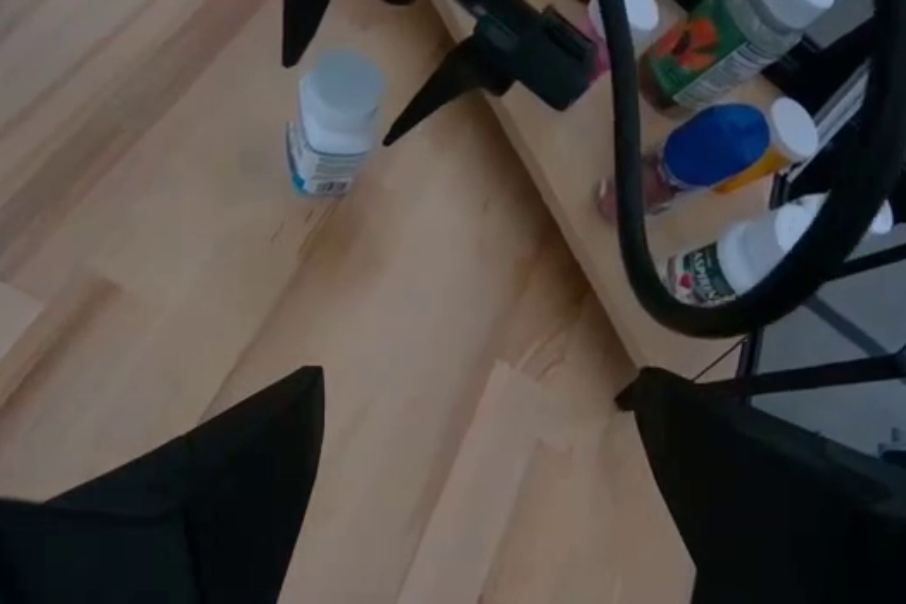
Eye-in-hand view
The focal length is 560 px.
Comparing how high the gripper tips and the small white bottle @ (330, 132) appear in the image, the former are lower.
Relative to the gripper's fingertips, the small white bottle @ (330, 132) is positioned 2.6 inches left, 1.5 inches up and 8.1 inches forward.
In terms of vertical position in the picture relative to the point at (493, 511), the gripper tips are further up.
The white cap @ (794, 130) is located 14.8 inches from the end effector's fingertips.
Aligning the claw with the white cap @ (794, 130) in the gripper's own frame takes 9.1 inches right and 1.4 inches up.
